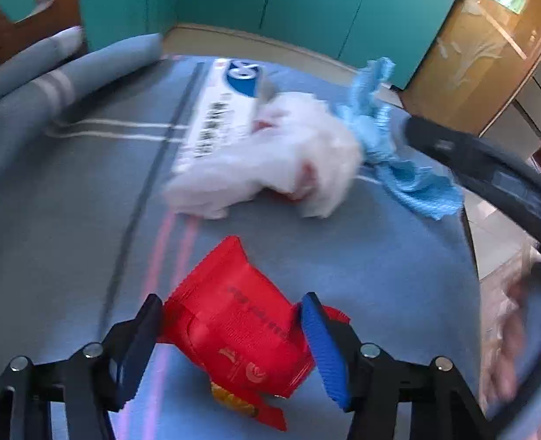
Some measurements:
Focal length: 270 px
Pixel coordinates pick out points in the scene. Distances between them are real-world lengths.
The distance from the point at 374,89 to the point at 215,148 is 14.1 centimetres.
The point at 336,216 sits 17.7 centimetres from the camera.
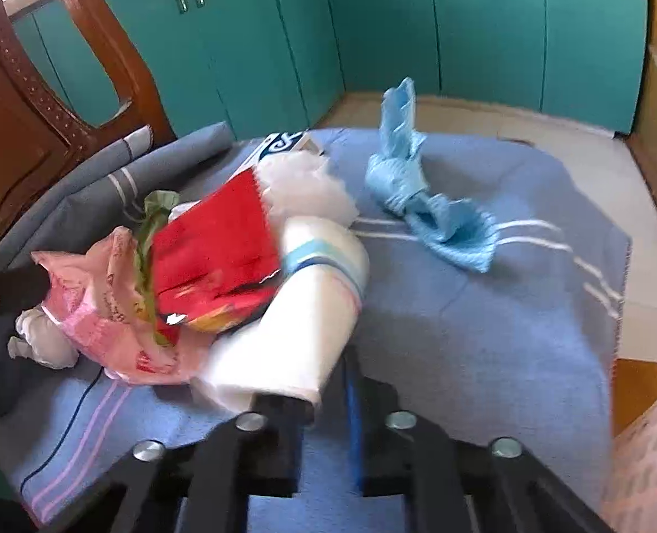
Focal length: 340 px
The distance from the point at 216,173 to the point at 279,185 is 15.9 centimetres.
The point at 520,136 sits 103.1 centimetres from the camera.
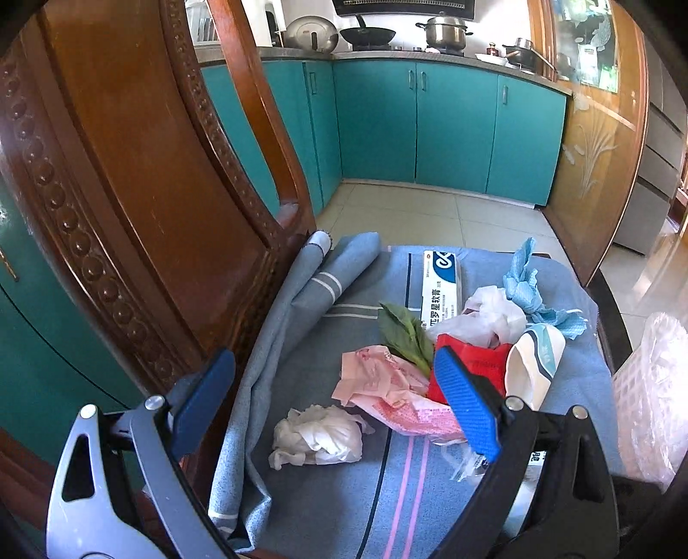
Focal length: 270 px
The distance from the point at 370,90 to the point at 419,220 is 72.2 centimetres.
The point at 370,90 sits 108.8 centimetres from the camera.
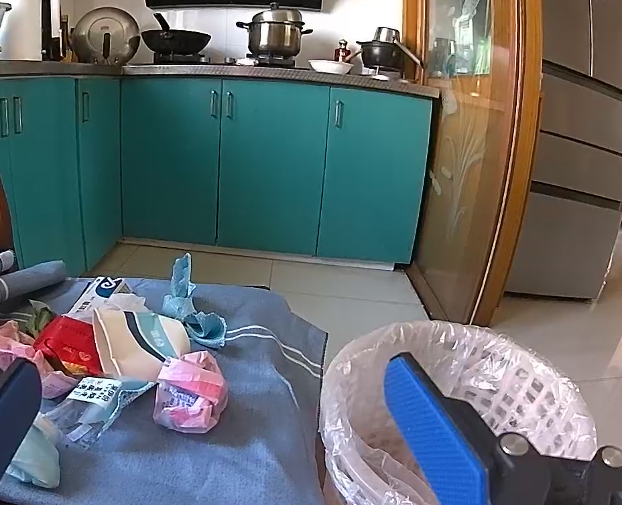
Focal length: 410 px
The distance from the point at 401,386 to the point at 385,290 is 155.3 centimetres.
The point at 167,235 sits 169.1 centimetres from the camera.
